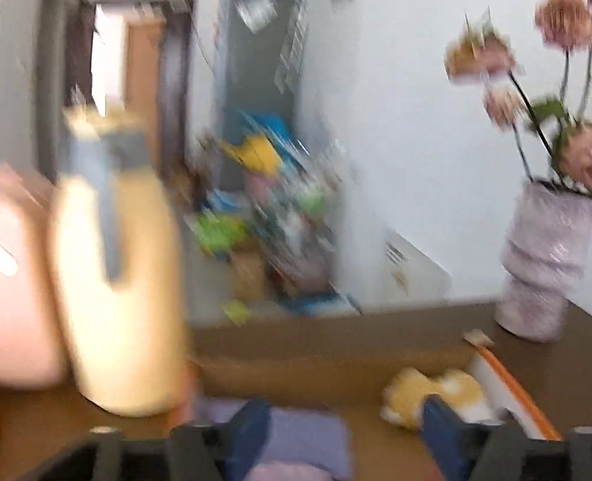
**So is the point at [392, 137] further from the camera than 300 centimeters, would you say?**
no

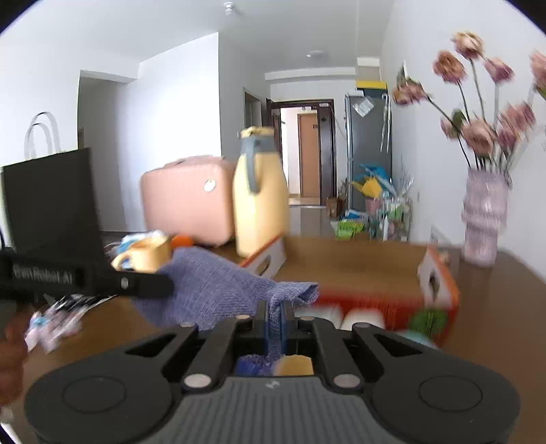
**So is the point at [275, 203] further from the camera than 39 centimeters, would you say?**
yes

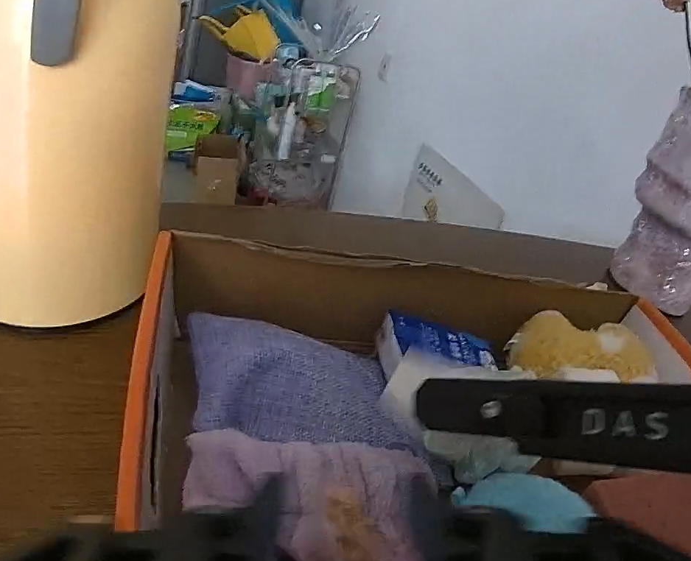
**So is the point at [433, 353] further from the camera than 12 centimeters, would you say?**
yes

